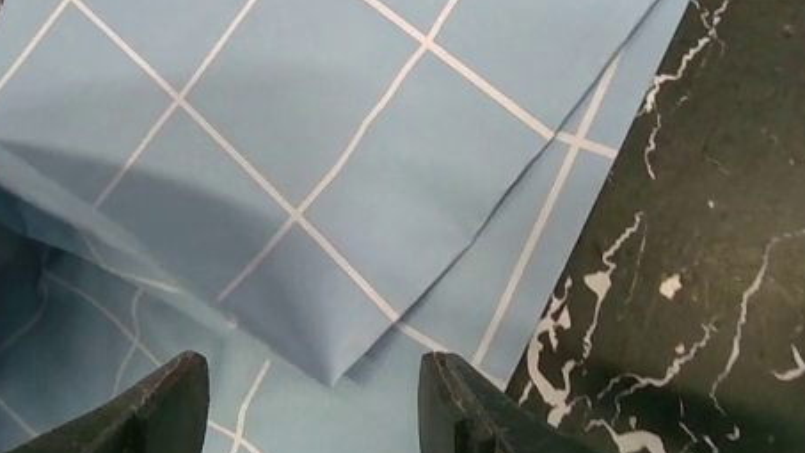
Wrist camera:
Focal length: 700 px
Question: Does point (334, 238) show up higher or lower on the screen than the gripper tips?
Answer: higher

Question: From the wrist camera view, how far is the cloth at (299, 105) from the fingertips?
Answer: 15.4 centimetres

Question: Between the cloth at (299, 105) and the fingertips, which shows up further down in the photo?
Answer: the fingertips

